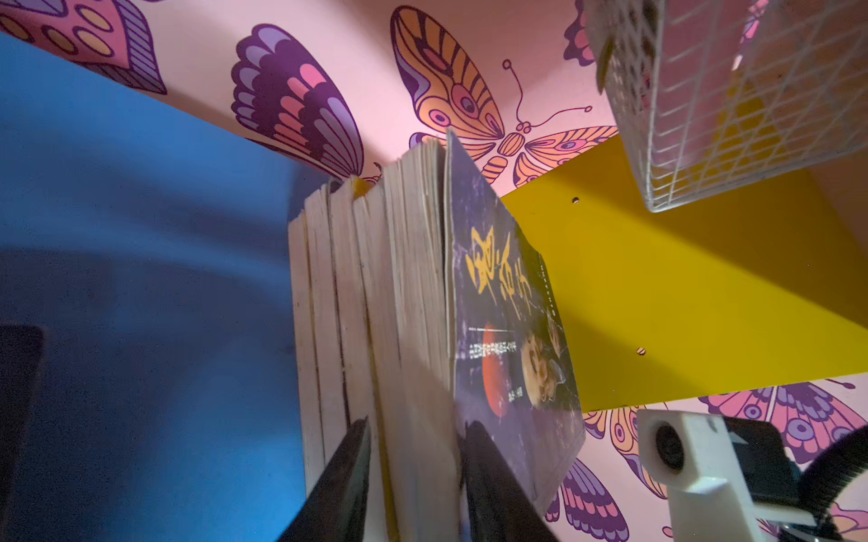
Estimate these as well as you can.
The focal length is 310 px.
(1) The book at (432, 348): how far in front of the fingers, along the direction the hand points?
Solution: 11 millimetres
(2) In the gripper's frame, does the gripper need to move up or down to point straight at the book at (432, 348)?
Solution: up
